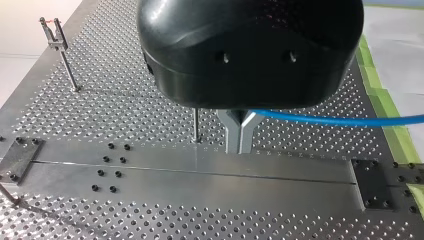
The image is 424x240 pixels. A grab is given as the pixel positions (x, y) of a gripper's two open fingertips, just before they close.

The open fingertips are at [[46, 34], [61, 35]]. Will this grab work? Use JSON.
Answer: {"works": false, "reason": "too_narrow"}

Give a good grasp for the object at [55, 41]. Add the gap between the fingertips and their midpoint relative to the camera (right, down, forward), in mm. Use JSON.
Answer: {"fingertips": [[37, 34], [70, 35]], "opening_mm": 63, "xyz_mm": [-306, -175, 581]}

